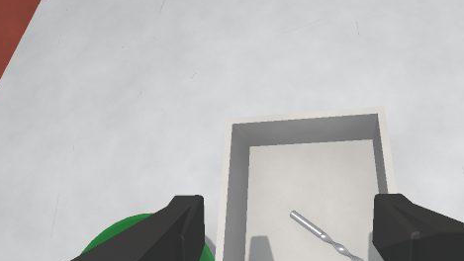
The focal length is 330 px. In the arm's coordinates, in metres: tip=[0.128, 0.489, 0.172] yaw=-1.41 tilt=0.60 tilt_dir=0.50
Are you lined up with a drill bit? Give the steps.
Drill bit: pixel (325, 237)
Going straight down, the gripper lands at: (317, 244)
Offset right in the picture: about 0.008 m
Offset up in the picture: about 0.005 m
Picture right, in the arm's axes = (cos(yaw), sin(yaw)) = (cos(-1.41), sin(-1.41)) = (0.160, -0.987)
Picture up, in the arm's axes = (-sin(yaw), cos(yaw)) = (0.987, 0.160)
Move = offset right * picture right + offset up * picture up = 0.008 * (0.160, -0.987) + 0.005 * (0.987, 0.160) = (0.006, -0.007) m
Target = tip + move = (0.128, 0.489) + (0.006, -0.007) = (0.134, 0.482) m
Distance to move = sqrt(0.006^2 + (-0.007)^2) = 0.009 m
Lined up (within 0.02 m)? 0.009 < 0.02, so yes
